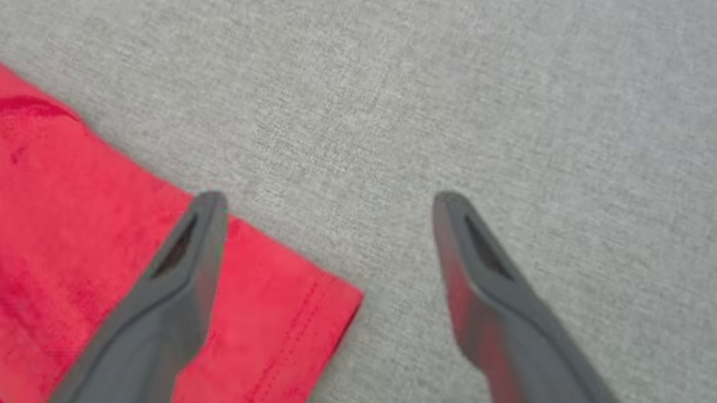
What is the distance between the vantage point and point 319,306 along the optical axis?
7.64 inches

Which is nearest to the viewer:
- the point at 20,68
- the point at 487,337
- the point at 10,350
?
the point at 487,337

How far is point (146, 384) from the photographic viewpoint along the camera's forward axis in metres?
0.069

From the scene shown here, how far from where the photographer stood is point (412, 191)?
0.704 ft

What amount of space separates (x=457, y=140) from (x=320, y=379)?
0.363ft

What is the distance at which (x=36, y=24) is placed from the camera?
0.770 feet

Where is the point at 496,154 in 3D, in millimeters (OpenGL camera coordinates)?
(57, 20, -222)

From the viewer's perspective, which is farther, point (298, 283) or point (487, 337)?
point (298, 283)

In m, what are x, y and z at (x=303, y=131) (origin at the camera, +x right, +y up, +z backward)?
(-0.024, 0.030, -0.220)

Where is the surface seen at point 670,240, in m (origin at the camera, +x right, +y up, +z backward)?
(0.123, -0.015, -0.215)

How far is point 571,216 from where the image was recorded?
216mm

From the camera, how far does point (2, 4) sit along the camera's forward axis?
238 millimetres

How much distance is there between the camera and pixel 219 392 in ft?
0.598

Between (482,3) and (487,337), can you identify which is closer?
(487,337)

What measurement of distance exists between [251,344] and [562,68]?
17.9cm

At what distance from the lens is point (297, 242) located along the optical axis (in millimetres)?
207

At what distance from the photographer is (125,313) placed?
75mm

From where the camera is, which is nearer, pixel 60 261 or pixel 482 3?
pixel 60 261

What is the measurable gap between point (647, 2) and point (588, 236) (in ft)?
0.420

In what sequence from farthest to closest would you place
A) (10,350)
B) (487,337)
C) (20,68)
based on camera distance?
(20,68) > (10,350) > (487,337)

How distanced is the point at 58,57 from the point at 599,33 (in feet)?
0.825

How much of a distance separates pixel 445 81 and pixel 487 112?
0.023m

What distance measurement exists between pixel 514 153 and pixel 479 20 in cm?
6.8
